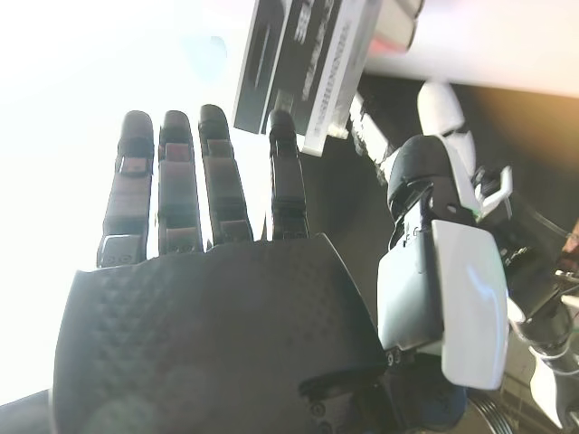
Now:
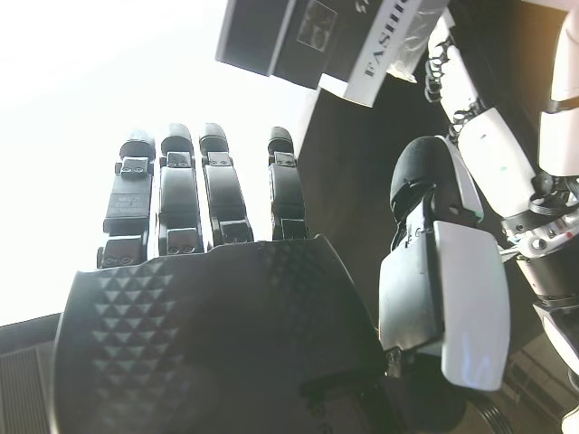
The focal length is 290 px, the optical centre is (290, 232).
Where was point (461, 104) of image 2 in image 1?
[379, 149]
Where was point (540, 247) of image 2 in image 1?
hidden
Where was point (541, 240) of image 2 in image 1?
hidden
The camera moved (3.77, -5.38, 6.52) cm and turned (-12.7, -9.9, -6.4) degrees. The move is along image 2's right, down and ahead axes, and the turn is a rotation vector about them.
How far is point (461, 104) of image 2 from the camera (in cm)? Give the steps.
Same point in image 1: (379, 149)
Lens distortion: too large to triangulate
Estimated depth ≈ 25.7 cm
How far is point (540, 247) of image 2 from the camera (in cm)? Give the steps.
Same point in image 1: hidden, so can't triangulate
Estimated depth ≈ 21.9 cm
